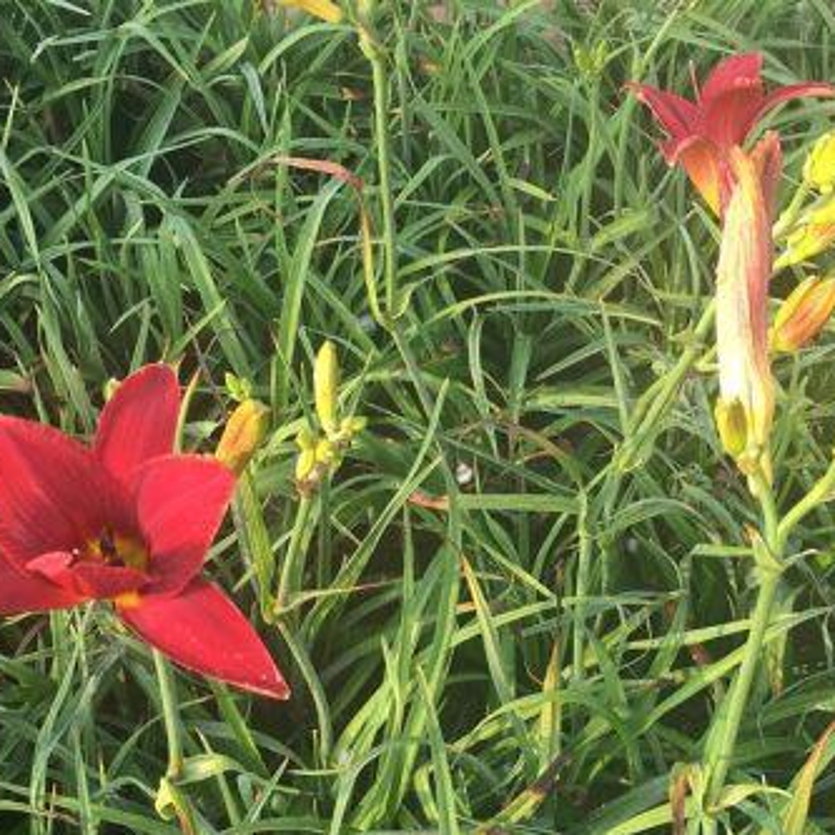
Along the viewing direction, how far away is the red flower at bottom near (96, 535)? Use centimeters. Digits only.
73.1
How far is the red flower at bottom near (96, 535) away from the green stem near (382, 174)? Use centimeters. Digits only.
22.1
